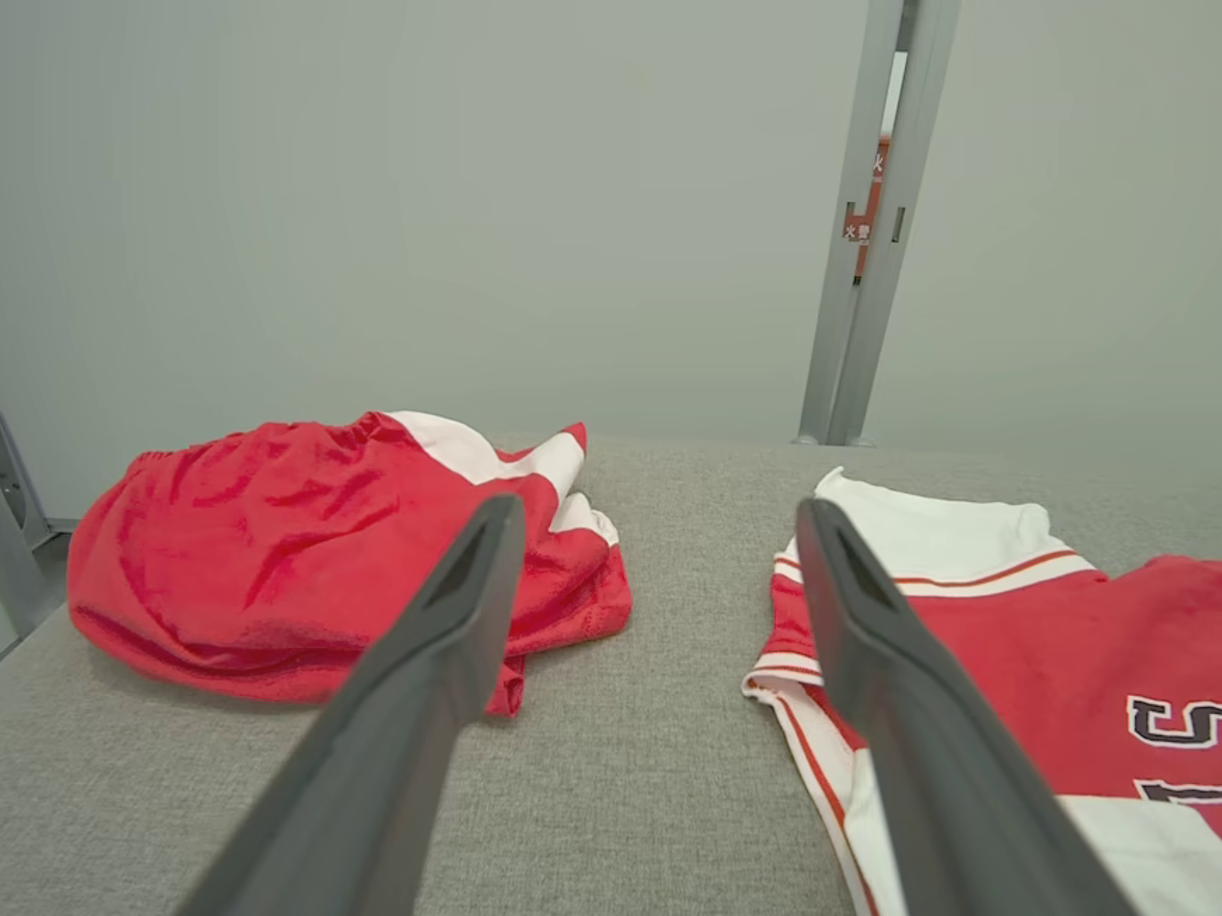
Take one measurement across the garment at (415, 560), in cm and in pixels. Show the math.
Actual size ≈ 26.3 cm
Edge pixels: (72, 540), (625, 573)
Apparent size = √((625 - 72)² + (573 - 540)²) = 554 px
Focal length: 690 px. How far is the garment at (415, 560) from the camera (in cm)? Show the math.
Depth = focal length × actual size / apparent size = 690 × 26.3 / 554 = 32.8 cm
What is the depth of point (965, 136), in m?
0.656
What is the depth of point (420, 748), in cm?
7.1
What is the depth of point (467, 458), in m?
0.409
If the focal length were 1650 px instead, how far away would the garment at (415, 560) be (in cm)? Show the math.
Depth = focal length × actual size / apparent size = 1650 × 26.3 / 554 = 78.3 cm
